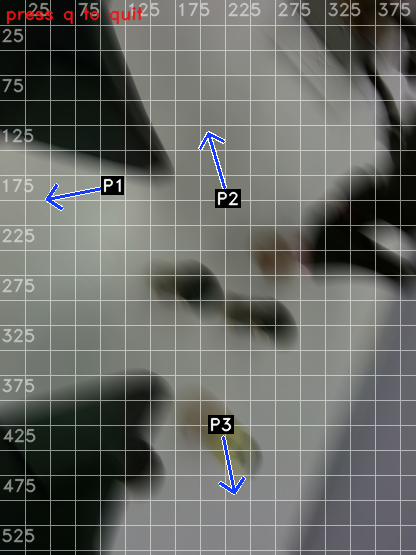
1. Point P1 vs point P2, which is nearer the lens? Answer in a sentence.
That's point P1.
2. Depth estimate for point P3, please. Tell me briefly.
About 49.5 centimeters.
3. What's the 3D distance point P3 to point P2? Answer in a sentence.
My estimate is 50.9 centimeters.
